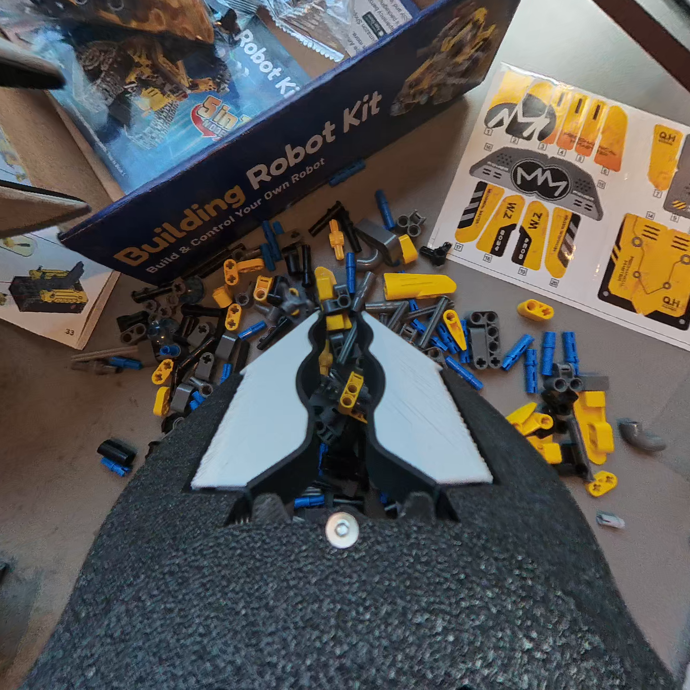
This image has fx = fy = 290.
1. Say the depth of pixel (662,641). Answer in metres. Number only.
0.145
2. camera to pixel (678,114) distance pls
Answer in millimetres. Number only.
173
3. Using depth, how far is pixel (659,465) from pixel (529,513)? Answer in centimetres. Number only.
16.5
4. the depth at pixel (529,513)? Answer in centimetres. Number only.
5.8
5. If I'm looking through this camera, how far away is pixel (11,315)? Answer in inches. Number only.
6.5
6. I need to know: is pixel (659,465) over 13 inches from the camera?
No.
